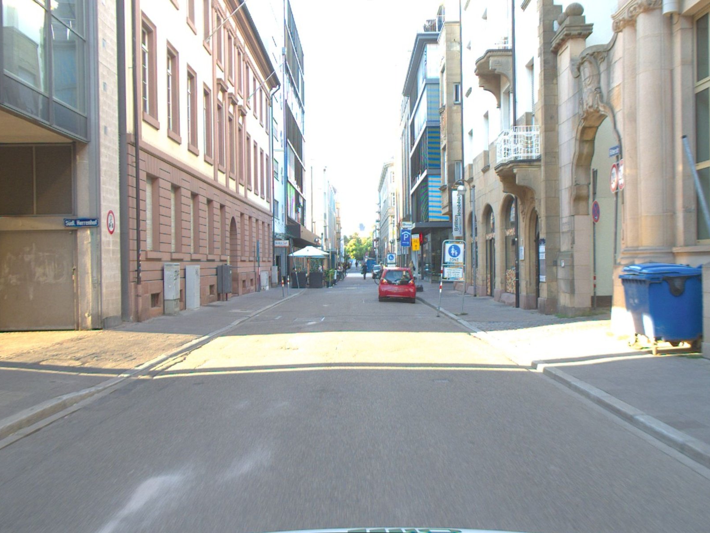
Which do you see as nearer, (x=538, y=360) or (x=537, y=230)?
(x=538, y=360)

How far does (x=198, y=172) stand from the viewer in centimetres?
2725

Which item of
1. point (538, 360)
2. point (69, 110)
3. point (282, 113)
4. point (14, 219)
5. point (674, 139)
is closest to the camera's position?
point (538, 360)

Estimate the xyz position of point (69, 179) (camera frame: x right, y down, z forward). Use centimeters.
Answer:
(-676, -196, 1711)

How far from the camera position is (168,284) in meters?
22.1

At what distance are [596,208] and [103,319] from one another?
42.4 feet

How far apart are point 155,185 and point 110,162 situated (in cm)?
441

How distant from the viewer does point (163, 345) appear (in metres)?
14.8

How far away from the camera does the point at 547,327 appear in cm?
1671

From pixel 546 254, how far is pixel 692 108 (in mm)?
8074

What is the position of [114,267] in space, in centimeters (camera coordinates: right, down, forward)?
(-596, 1, 1783)

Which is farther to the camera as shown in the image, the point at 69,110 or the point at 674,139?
the point at 69,110

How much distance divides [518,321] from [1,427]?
1400cm

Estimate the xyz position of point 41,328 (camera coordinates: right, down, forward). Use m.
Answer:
(-7.44, 1.39, 17.13)

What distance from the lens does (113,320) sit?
17691 millimetres

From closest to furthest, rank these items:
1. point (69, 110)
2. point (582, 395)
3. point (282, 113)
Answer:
point (582, 395)
point (69, 110)
point (282, 113)

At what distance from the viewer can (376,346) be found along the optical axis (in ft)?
46.7

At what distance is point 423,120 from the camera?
181 feet

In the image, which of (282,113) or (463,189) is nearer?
(463,189)

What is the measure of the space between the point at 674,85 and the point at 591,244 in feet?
23.2

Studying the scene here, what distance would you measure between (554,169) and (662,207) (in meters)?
7.83

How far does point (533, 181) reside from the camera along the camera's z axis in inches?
805

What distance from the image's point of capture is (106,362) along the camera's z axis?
40.7ft
